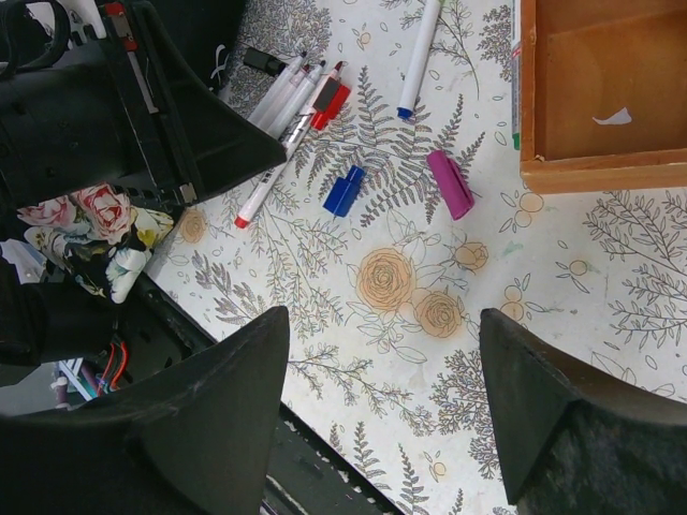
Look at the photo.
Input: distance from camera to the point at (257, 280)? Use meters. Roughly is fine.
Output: 0.34
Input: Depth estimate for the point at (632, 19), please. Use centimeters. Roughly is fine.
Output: 22
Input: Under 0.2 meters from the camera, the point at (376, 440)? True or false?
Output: false
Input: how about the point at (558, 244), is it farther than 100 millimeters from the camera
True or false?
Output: true
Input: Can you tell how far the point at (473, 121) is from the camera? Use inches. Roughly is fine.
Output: 10
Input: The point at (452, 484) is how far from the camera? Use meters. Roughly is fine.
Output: 0.26
